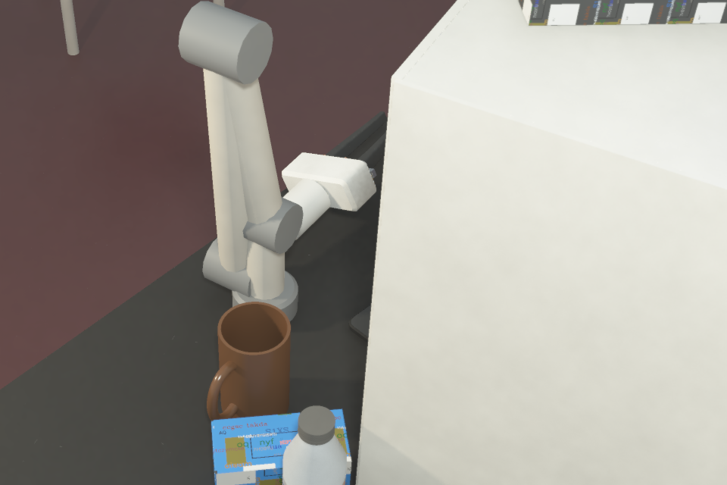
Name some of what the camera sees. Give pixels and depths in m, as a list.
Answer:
- bottle (315, 451): 0.901 m

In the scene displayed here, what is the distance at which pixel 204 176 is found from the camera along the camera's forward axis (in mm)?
2467

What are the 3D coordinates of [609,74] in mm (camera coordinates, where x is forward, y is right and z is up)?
(701, 154, 105)

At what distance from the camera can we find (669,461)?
77.4 centimetres

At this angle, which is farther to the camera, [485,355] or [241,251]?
[241,251]

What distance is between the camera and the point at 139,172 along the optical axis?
2466 mm

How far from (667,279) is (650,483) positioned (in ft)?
0.622

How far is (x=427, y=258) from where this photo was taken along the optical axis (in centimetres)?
76.1

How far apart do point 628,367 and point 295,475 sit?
0.308m

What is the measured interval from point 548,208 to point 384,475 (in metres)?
0.343

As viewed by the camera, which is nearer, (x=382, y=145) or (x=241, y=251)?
(x=241, y=251)

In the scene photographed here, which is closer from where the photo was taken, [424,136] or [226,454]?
[424,136]

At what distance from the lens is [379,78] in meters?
2.787

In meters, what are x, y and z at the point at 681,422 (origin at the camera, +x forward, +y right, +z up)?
(0.746, 0.212, -0.120)

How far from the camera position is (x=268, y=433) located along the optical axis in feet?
3.292

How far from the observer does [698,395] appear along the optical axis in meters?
0.725

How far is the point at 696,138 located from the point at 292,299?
0.606 meters

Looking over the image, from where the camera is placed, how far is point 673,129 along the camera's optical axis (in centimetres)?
66.2
